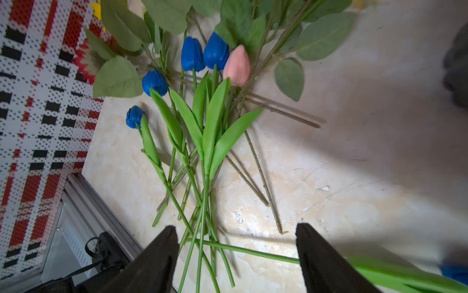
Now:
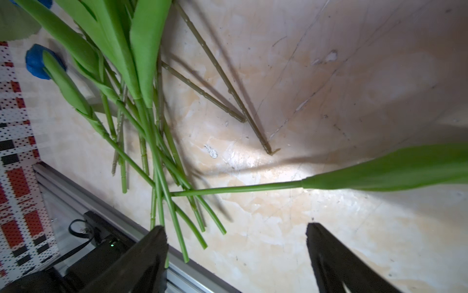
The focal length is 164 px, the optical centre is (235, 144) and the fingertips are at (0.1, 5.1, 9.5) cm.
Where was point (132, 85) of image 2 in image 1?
[207, 166]
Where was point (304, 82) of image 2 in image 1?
[309, 196]
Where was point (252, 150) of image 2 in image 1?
[269, 226]
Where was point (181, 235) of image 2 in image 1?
[199, 280]
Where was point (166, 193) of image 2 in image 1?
[197, 239]
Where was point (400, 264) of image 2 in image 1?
out of view
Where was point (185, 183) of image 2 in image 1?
[214, 235]
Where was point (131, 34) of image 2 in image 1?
[218, 141]
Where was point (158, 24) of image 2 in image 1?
[234, 140]
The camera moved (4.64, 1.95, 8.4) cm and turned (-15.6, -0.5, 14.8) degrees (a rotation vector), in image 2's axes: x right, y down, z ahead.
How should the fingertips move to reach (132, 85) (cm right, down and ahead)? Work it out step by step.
Same point in image 1: (207, 166)
Lens distortion: small
Corrected for the turn = (207, 166) rotated by (15.6, 0.5, -14.8) degrees = (209, 128)
Disparity in x = 209 − 132 = 77 px
Pixels from centre = 209 − 235 = -26 px
Depth = (focal length × move right − pixels from centre × move ahead) ÷ disparity = (164 × 4.64 − (-26) × 8.4) ÷ 77 = (760.96 − (-218.4)) ÷ 77 = 979.36 ÷ 77 = 12.7 cm
Right of the camera ≈ -8.0 cm
Down from the camera ≈ -4.3 cm
From the fingertips = (right, down, depth) − fingertips = (-8.0, -4.3, 12.7) − (0.1, 5.1, 9.5) = (-8.1, -9.4, 3.2) cm
Would closing now pinch that exact spot? no
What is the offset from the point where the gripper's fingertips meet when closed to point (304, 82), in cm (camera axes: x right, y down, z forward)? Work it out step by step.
Same point in image 1: (309, 196)
Lens distortion: small, but non-square pixels can throw off triangulation
Depth ≈ 11.3 cm
Right of the camera ≈ 4.8 cm
Down from the camera ≈ -4.0 cm
From the fingertips = (right, down, depth) − fingertips = (4.8, -4.0, 11.3) − (0.1, 5.1, 9.5) = (4.7, -9.1, 1.8) cm
Would closing now pinch that exact spot? no
